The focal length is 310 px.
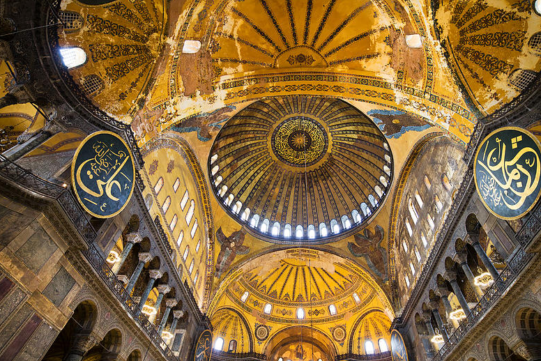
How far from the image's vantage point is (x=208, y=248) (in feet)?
54.0

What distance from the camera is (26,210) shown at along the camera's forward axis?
6.05 m

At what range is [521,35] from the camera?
7.06 m

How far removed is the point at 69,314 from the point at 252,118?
1271 cm

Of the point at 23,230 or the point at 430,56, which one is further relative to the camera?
the point at 430,56

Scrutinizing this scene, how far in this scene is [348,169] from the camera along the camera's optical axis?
1854cm

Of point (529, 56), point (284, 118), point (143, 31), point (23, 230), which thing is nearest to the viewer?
point (23, 230)

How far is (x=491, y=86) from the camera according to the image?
7742mm

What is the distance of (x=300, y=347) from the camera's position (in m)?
20.4

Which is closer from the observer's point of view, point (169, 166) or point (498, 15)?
point (498, 15)

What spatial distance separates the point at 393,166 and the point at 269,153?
7.39 m

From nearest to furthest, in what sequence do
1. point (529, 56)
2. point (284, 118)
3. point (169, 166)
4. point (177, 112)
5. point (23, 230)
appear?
1. point (23, 230)
2. point (529, 56)
3. point (177, 112)
4. point (169, 166)
5. point (284, 118)

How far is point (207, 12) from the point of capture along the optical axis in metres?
9.65

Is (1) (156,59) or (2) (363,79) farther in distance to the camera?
(2) (363,79)

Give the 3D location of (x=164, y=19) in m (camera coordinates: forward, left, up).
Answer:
(8.63, 2.90, 4.42)

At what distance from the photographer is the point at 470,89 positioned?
8086 mm

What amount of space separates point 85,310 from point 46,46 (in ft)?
20.4

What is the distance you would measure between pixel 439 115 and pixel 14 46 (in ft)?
35.8

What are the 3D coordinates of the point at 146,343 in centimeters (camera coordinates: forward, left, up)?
(989, 391, -513)

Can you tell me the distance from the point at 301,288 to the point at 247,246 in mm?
5671

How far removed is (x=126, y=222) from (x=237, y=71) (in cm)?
642

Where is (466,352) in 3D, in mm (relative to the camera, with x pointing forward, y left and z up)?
(9057, -5942, -5235)

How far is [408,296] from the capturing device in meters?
14.0
